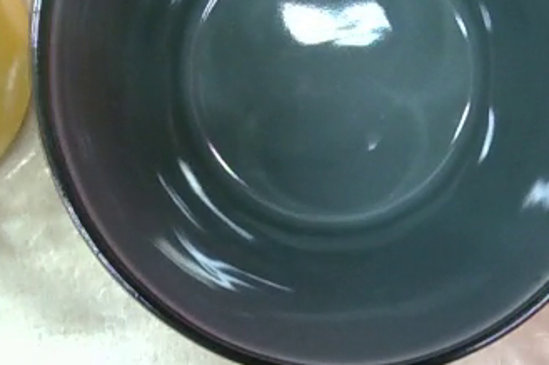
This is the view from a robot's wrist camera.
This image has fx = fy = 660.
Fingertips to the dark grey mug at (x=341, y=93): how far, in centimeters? 6
